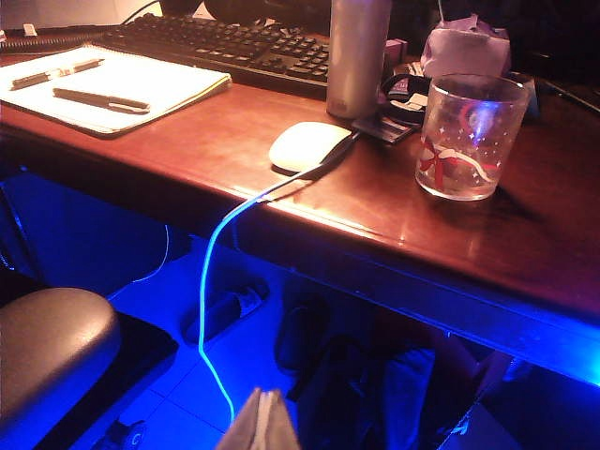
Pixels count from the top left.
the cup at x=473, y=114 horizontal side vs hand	Right.
